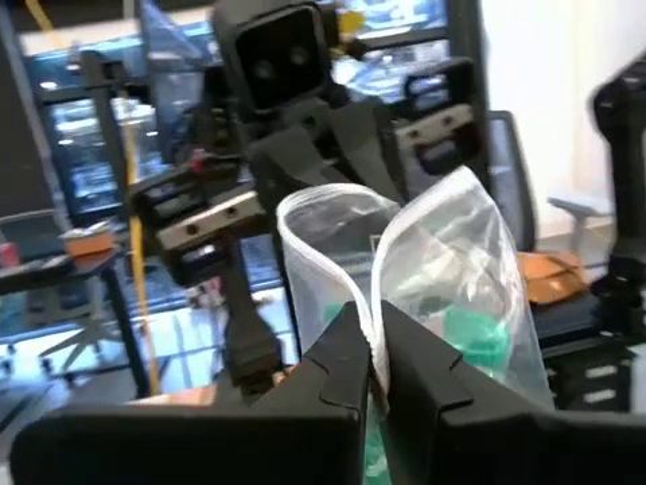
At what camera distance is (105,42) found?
9.969 feet

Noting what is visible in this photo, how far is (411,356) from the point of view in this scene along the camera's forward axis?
74 millimetres

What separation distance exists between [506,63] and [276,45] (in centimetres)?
360.1

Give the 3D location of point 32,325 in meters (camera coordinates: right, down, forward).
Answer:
(-1.994, 0.569, 2.927)

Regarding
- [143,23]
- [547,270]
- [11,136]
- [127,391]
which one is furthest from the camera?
[11,136]

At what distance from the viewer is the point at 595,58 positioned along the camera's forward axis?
3232 millimetres

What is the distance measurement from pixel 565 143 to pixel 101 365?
371.5 cm

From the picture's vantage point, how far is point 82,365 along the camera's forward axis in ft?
9.496

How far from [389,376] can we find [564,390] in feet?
2.724

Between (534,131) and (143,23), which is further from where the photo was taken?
(534,131)

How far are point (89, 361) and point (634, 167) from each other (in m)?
3.191

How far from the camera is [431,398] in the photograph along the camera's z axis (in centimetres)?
6.1

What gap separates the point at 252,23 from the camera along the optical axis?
0.604ft

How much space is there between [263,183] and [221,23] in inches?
2.94

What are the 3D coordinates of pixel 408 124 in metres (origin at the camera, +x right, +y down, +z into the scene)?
(0.041, -0.057, 0.214)

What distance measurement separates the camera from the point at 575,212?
161.3 centimetres

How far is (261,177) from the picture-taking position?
0.628 ft

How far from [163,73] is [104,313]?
234.2 centimetres

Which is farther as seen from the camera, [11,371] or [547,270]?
[11,371]

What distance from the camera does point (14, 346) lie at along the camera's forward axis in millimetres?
3150

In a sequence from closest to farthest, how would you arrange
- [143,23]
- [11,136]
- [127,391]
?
[143,23]
[127,391]
[11,136]

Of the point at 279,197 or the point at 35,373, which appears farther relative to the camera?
the point at 35,373

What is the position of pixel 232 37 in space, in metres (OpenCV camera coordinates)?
(-0.038, -0.086, 0.182)
